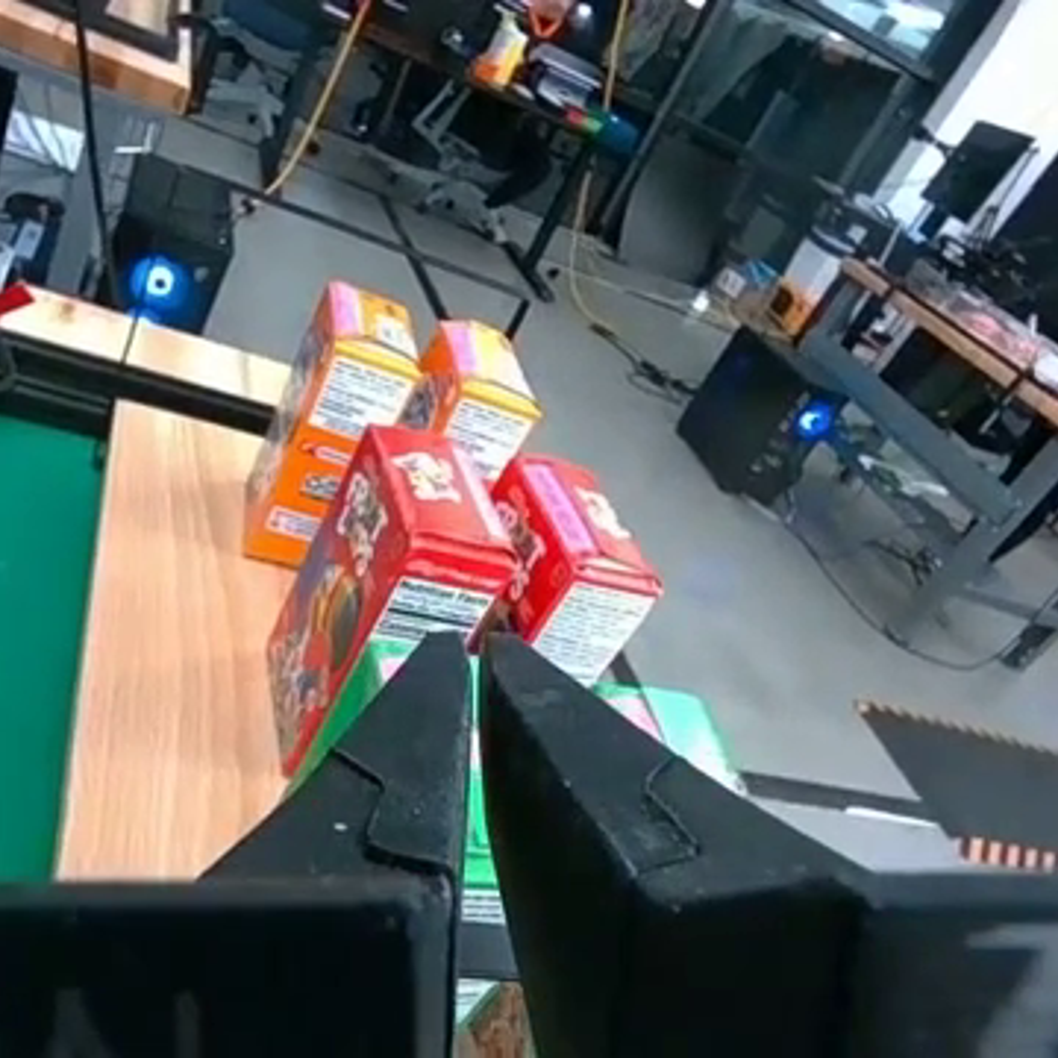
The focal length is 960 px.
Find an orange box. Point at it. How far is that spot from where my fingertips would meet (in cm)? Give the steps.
Where the fingertips would meet: pixel (493, 686), depth ≈ 10.9 cm
Orange box: pixel (357, 365), depth ≈ 41.0 cm
Ahead = object depth − fingertip depth = 41.0 − 10.9 = 30.1 cm
Right of the fingertips ≈ -2.9 cm
Down from the fingertips ≈ -8.6 cm
Straight-line distance = √(ahead² + right² + down²) = √(30.1² + (-2.9)² + (-8.6)²) = 31.4 cm
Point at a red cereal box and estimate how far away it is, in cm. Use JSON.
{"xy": [586, 586], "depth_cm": 33.5}
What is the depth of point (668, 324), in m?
4.538
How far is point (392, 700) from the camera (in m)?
0.086
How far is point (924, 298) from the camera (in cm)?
327.5
